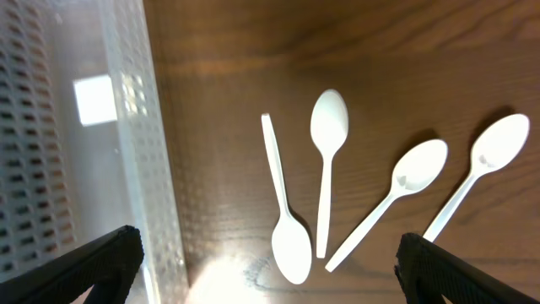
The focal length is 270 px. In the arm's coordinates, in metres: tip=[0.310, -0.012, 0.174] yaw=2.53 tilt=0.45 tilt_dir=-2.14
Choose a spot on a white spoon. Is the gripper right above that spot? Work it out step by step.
White spoon: at (291, 245)
Spot straight below the gripper: (271, 188)
Error right in the image ≈ 0.021 m
Error up in the image ≈ -0.057 m
Image right, in the arm's axes = (cos(yaw), sin(yaw)) = (cos(2.53), sin(2.53)) = (-0.819, 0.574)
Image up, in the arm's axes = (-sin(yaw), cos(yaw)) = (-0.574, -0.819)
Move = error right * image right + error up * image up = 0.021 * (-0.819, 0.574) + (-0.057) * (-0.574, -0.819) = (0.016, 0.059) m
New position = tip + move = (0.310, -0.012) + (0.016, 0.059) = (0.326, 0.047) m
Distance to move = sqrt(0.016^2 + 0.059^2) = 0.061 m
Lined up (within 0.02 m)? 0.061 >= 0.02, so no
